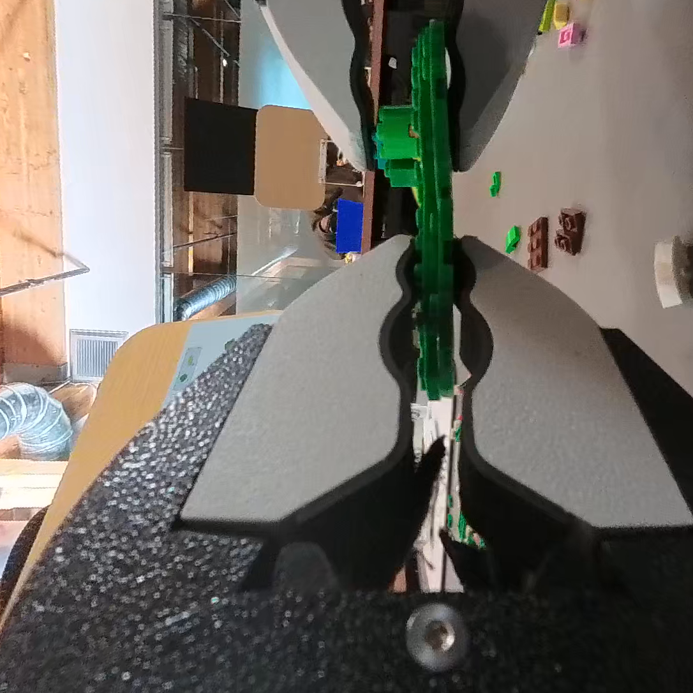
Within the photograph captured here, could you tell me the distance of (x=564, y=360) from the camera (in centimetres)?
8.4

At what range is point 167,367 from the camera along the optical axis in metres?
0.624

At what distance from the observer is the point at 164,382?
61.3 centimetres

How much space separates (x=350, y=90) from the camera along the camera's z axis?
0.139 meters

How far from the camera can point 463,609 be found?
5.4cm

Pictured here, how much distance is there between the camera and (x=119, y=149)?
388.5 cm

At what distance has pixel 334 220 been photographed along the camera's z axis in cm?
223.8

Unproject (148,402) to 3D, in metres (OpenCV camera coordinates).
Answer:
(-0.201, 0.051, 0.605)

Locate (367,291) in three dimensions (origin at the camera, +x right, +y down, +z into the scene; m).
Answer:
(0.005, -0.012, 0.105)

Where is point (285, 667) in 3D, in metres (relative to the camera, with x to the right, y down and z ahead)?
(-0.005, 0.029, 0.053)

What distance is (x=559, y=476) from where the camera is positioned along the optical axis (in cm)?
6.8

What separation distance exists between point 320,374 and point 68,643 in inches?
1.69

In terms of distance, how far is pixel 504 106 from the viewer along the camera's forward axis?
0.139 meters
